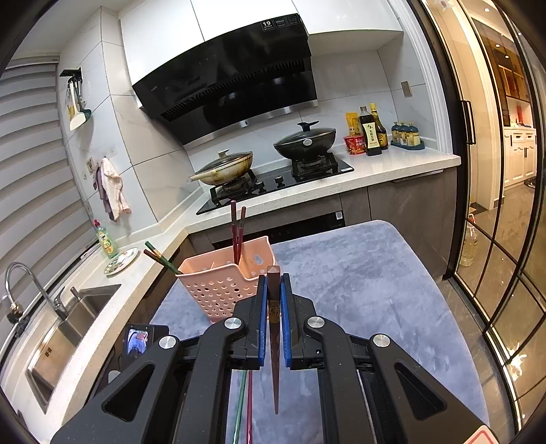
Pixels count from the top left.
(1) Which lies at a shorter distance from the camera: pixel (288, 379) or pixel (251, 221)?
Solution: Pixel (288, 379).
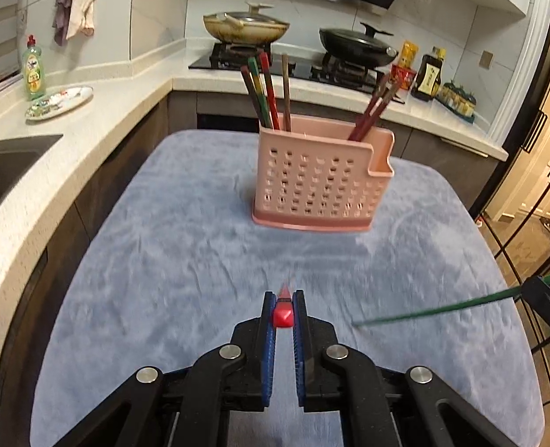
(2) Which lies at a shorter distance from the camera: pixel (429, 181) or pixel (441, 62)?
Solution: Pixel (429, 181).
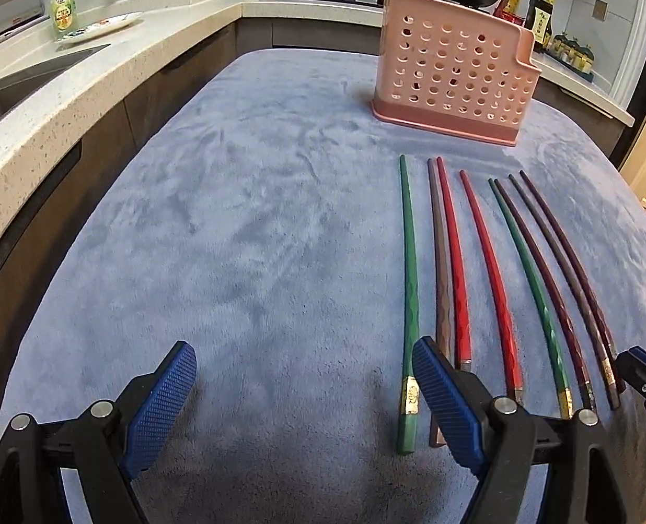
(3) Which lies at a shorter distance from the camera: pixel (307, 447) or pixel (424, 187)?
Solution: Pixel (307, 447).
